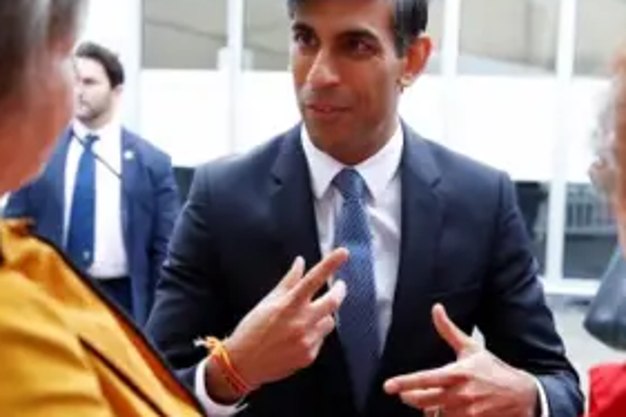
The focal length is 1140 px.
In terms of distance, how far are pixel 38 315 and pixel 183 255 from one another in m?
1.15

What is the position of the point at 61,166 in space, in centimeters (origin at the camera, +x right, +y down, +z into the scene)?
(-105, -17, 481)

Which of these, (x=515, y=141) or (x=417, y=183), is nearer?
(x=417, y=183)

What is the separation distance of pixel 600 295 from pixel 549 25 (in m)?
7.47

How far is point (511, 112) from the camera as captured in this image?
365 inches

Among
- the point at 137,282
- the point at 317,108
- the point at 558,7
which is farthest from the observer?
the point at 558,7

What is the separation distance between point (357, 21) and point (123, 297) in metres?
2.95

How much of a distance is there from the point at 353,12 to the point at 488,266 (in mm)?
511

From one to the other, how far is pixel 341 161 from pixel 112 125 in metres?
3.18

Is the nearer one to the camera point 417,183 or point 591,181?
point 591,181

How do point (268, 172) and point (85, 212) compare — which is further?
point (85, 212)

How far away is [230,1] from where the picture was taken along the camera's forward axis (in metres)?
9.65

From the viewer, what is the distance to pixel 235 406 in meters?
1.86

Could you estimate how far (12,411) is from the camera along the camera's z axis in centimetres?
84

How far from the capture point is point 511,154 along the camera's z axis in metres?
9.28

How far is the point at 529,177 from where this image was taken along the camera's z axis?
30.3ft

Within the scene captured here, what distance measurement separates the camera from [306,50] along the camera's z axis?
2081 millimetres

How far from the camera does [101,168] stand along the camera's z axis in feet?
16.1

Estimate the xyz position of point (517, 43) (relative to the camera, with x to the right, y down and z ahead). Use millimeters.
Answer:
(1671, -1338, 9318)

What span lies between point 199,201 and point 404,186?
0.37 m

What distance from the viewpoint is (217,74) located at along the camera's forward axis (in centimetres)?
988

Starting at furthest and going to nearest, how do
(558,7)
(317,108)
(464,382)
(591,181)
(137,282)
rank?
(558,7) → (137,282) → (317,108) → (464,382) → (591,181)

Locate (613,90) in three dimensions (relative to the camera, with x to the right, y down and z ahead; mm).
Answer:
(281, -110, 1064)
